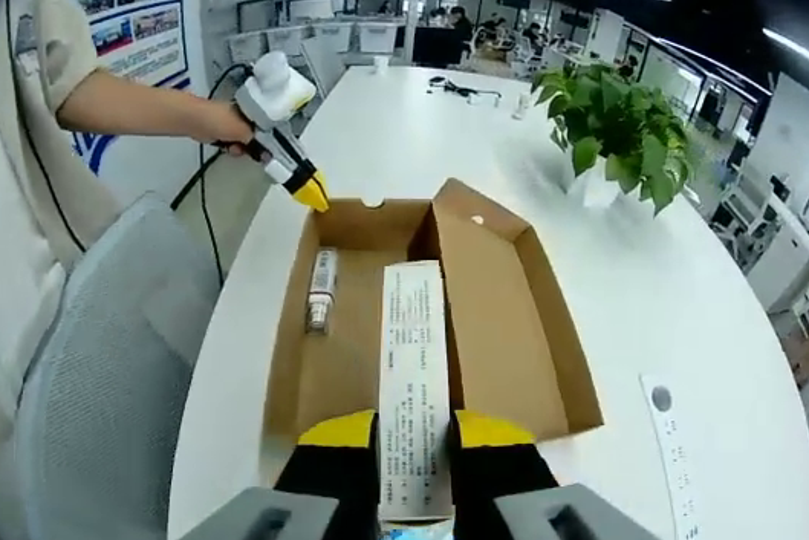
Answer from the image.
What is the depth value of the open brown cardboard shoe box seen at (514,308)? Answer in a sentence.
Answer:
The camera is 373 millimetres from the open brown cardboard shoe box seen at (514,308).
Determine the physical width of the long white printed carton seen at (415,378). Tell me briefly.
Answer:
Something like 27 millimetres.
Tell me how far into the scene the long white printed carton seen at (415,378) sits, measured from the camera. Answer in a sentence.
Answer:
I'd say 121 millimetres.
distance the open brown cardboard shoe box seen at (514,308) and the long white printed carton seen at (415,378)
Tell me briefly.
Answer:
278 millimetres
